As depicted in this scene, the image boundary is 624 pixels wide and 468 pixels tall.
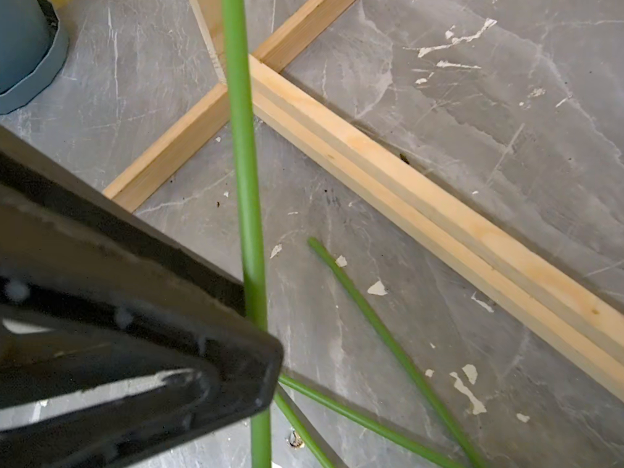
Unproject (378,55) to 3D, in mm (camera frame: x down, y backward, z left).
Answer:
(-127, -349, -48)

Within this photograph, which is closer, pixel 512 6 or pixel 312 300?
pixel 312 300

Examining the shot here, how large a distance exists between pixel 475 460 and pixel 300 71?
0.925ft

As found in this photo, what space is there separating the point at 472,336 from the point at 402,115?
0.153m

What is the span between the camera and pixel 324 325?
25.6 cm

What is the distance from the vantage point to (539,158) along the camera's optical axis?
29.4 centimetres

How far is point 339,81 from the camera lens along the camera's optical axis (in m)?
0.342

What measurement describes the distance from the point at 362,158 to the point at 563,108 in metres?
0.150

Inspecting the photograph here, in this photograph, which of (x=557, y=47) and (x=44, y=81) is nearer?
(x=557, y=47)

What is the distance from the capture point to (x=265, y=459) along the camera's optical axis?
9.4 cm

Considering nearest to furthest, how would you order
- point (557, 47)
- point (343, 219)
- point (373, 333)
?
1. point (373, 333)
2. point (343, 219)
3. point (557, 47)

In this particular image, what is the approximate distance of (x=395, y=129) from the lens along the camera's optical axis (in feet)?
1.034

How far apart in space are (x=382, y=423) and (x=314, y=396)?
39mm

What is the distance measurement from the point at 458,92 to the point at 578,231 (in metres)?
0.119

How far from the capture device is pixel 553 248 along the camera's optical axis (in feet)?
0.875

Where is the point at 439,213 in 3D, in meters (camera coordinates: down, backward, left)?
(-0.009, -0.232, -0.064)

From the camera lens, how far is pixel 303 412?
23.5 cm

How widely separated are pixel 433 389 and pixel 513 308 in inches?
2.29

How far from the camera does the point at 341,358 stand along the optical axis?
247mm

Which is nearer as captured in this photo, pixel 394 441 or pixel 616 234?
pixel 394 441

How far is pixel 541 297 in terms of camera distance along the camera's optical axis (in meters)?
0.215

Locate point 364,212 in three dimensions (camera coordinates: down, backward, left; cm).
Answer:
(-1.2, -28.8, -3.3)

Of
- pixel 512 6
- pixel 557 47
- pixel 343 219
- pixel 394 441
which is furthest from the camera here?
pixel 512 6
